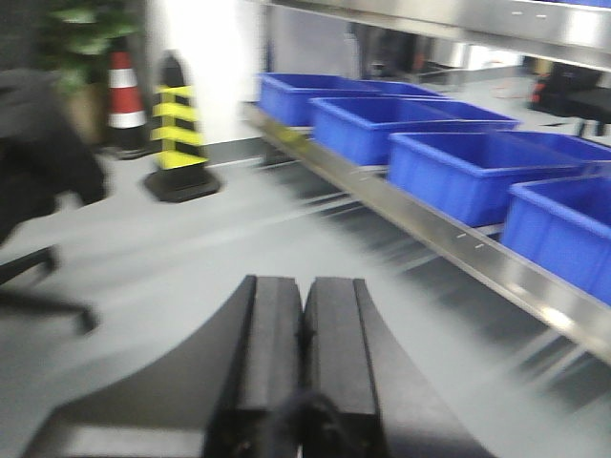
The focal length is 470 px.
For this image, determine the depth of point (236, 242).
1.74 m
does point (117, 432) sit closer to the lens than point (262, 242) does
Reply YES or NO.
YES
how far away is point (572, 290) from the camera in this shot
1.10 m
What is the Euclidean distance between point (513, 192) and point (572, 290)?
0.27 m
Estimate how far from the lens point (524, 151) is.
1.64 m
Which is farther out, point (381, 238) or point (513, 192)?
point (381, 238)
